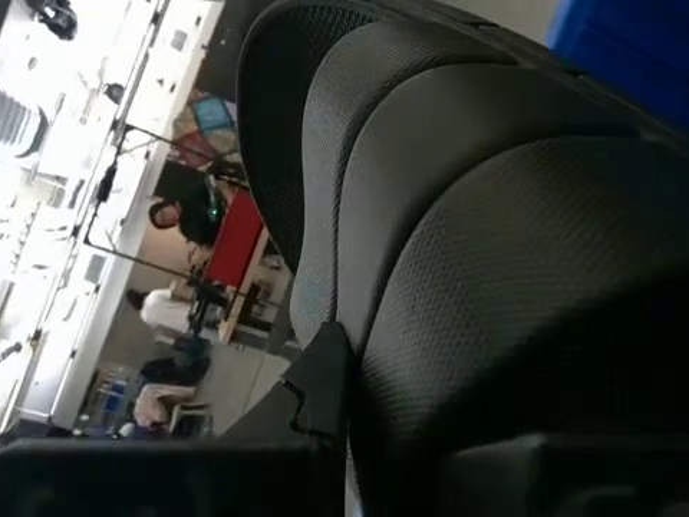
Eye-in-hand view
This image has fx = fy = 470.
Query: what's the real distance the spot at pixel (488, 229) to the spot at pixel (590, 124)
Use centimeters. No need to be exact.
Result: 3 centimeters
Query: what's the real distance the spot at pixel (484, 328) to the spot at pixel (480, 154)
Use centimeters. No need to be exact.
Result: 3 centimeters
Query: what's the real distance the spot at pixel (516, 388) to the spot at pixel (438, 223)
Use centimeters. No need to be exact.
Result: 3 centimeters
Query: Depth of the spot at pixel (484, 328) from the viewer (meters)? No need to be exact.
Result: 0.07 meters
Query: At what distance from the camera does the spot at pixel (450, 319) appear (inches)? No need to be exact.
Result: 3 inches
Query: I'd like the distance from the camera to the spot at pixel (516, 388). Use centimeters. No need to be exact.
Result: 6 centimeters
